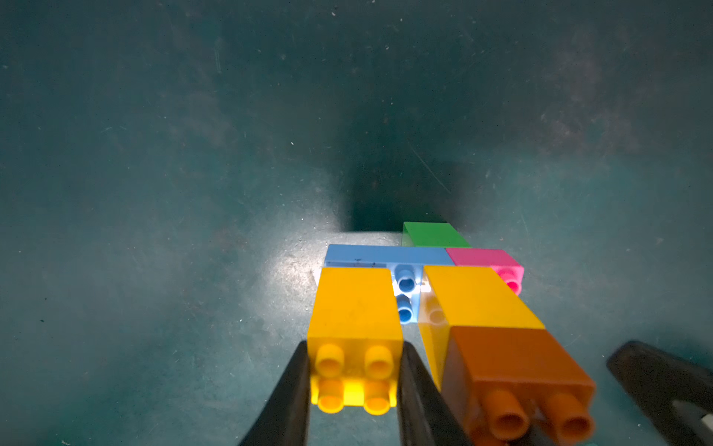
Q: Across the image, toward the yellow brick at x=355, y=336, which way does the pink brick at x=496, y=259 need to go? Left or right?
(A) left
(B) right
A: A
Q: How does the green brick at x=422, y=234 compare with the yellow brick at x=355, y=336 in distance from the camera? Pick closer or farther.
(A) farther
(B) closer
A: A
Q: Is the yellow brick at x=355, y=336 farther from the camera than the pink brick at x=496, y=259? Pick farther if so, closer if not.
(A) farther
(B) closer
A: B
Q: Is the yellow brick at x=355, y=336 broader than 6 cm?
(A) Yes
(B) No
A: B
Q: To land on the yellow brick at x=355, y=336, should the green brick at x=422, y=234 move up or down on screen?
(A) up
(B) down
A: B
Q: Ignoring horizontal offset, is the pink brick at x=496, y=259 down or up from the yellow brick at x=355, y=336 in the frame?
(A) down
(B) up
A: B
